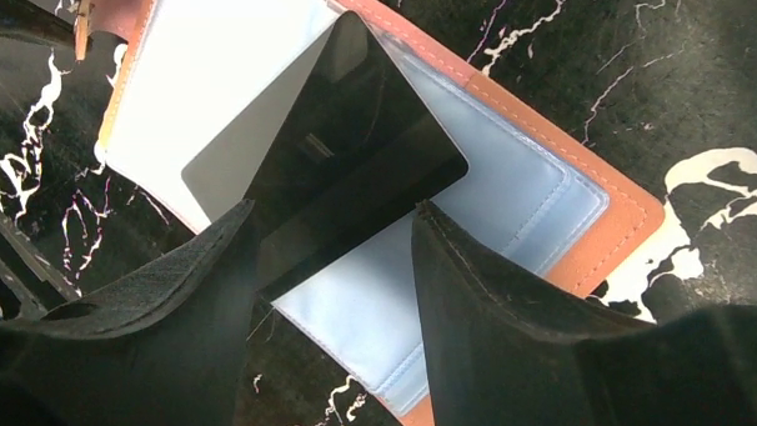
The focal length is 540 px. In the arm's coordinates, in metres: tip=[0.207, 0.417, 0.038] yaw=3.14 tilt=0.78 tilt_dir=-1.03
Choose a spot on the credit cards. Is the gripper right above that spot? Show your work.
Credit cards: at (361, 138)
Going straight down, the gripper lands at: (353, 198)
Error right in the picture ≈ 0.002 m
Error up in the picture ≈ 0.018 m
Picture right, in the arm's axes = (cos(yaw), sin(yaw)) = (cos(3.14), sin(3.14)) = (-1.000, 0.002)
Picture up, in the arm's axes = (-sin(yaw), cos(yaw)) = (-0.002, -1.000)
Move = error right × picture right + error up × picture up = 0.002 × (-1.000, 0.002) + 0.018 × (-0.002, -1.000) = (-0.002, -0.018) m
New position = tip + move = (0.207, 0.417) + (-0.002, -0.018) = (0.205, 0.399) m
Length of the move = √((-0.002)² + (-0.018)²) = 0.018 m
Lined up (within 0.02 m)? 0.018 < 0.02, so yes
